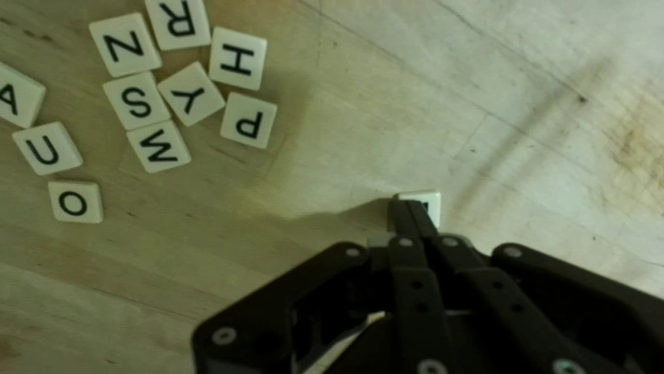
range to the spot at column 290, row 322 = 9.3cm
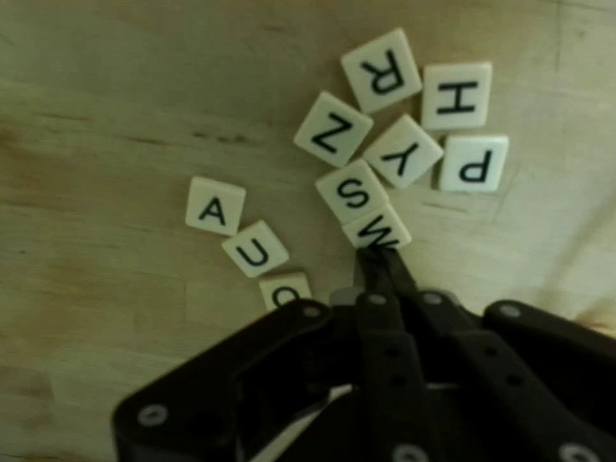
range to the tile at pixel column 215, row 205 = 16.3cm
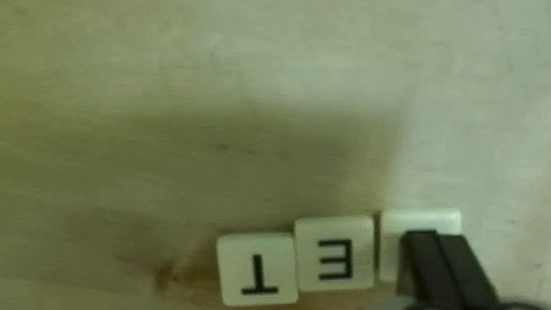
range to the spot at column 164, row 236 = 18.1cm
